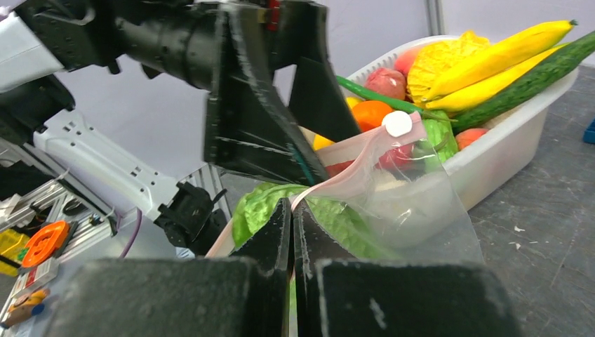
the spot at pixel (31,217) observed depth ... 106.6 centimeters
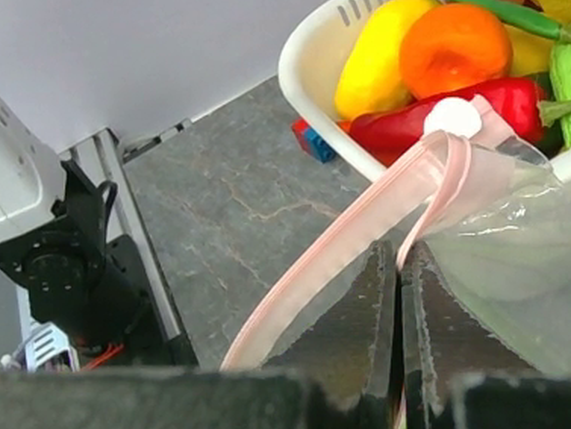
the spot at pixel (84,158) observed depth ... 80.3 centimeters
